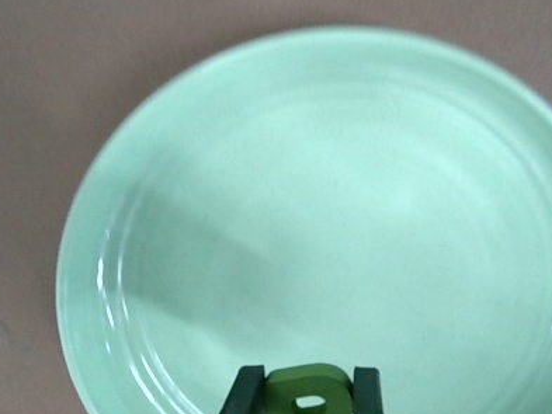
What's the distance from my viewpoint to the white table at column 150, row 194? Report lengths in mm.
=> No white table visible.
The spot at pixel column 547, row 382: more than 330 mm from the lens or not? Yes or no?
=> No.
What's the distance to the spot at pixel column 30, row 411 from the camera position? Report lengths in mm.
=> 239
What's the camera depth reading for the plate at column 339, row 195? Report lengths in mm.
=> 197
